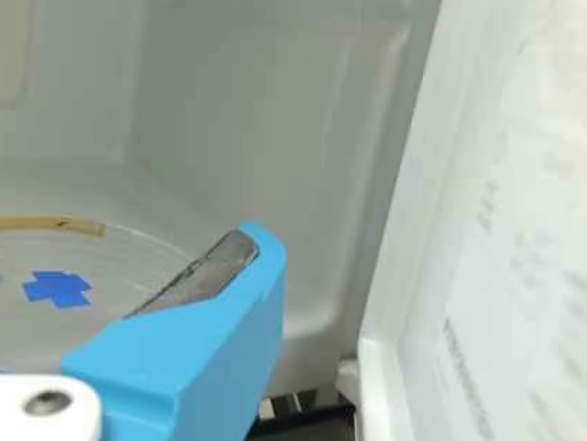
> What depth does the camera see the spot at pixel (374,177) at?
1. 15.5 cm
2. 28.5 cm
2. 28.5 cm
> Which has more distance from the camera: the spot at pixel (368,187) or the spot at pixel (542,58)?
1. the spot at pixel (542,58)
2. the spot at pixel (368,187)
2. the spot at pixel (368,187)
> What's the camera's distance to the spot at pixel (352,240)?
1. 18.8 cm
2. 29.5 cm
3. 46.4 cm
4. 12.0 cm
2. 29.5 cm
